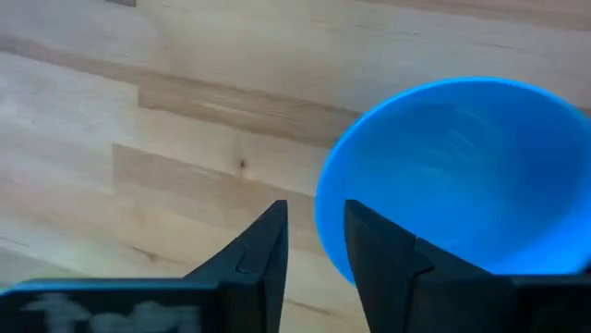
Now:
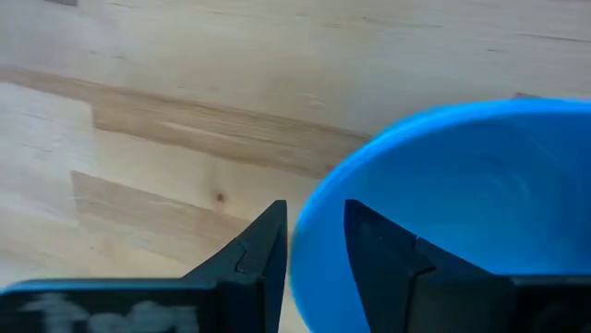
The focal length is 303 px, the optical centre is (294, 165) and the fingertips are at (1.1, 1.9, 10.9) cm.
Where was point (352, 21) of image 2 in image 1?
[350, 27]
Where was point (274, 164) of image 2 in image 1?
[289, 136]
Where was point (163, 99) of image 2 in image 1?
[200, 83]
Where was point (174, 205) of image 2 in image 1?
[201, 172]
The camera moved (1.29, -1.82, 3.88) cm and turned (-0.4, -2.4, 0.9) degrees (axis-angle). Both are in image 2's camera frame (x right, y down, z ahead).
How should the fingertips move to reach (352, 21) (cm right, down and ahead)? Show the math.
Same point in image 1: (350, 27)
Lens distortion: small, but the parallax is too slight for a reliable depth
Depth by eye: about 11.0 cm
Right of the camera = (x - centre x) * depth / focal length = (352 - 294) * 11.0 / 303 = 2.1 cm
Down from the camera = (y - centre y) * depth / focal length = (21 - 165) * 11.0 / 303 = -5.2 cm
From the fingertips = (right, down, depth) - fingertips = (2.1, -5.2, 11.0) - (1.1, 1.9, 10.9) = (1.0, -7.1, 0.1) cm
If I closed now, would that point be between the fingertips? no
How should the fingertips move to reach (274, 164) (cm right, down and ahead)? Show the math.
Same point in image 1: (289, 136)
Lens distortion: small
With the camera's turn undone = (289, 136) rotated by (0.4, 2.4, -0.9) degrees = (301, 134)
Disparity in y = 134 - 164 = -30 px
Pixels from centre = 134 - 165 = -31 px
Depth = (focal length * move down - pixels from centre * move ahead) / disparity = (303 * (-1.82) - (-31) * 3.88) / (-30) = (-551.46 - (-120.28)) / (-30) = -431.18 / (-30) = 14.4 cm
Right of the camera = (x - centre x) * depth / focal length = (274 - 294) * 14.4 / 303 = -1.0 cm
Down from the camera = (y - centre y) * depth / focal length = (164 - 165) * 14.4 / 303 = 0.0 cm
From the fingertips = (right, down, depth) - fingertips = (-1.0, 0.0, 14.4) - (1.1, 1.9, 10.9) = (-2.1, -1.9, 3.5) cm
If I closed now, would that point be between the fingertips? no
